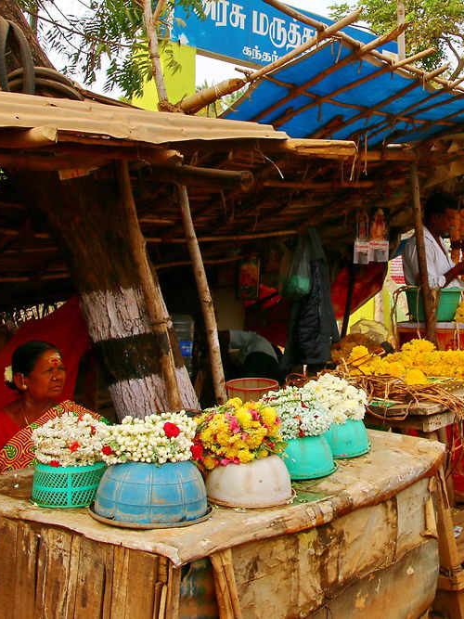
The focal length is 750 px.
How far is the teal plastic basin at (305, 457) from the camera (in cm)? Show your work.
Opposite edges: (285, 465), (331, 449)
Physical size ≈ 19.7 cm
Size in the image = √((331 − 285)² + (465 − 449)²) = 49 px
Distance = focal length × physical size ÷ size in the image = 750 × 19.7 ÷ 49 = 301.5 cm
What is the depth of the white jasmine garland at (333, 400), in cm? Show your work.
Opposite edges: (322, 374), (359, 421)
Physical size ≈ 27.7 cm
Size in the image = √((359 − 322)² + (421 − 374)²) = 60 px
Distance = focal length × physical size ÷ size in the image = 750 × 27.7 ÷ 60 = 346.2 cm
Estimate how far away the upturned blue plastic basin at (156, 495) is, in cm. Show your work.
Opposite edges: (90, 506), (208, 503)
Physical size ≈ 38.9 cm
Size in the image = √((208 − 90)² + (506 − 503)²) = 118 px
Distance = focal length × physical size ÷ size in the image = 750 × 38.9 ÷ 118 = 247.2 cm
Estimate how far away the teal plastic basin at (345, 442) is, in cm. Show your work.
Opposite edges: (328, 443), (367, 432)
Physical size ≈ 18.5 cm
Size in the image = √((367 − 328)² + (443 − 432)²) = 41 px
Distance = focal length × physical size ÷ size in the image = 750 × 18.5 ÷ 41 = 338.4 cm
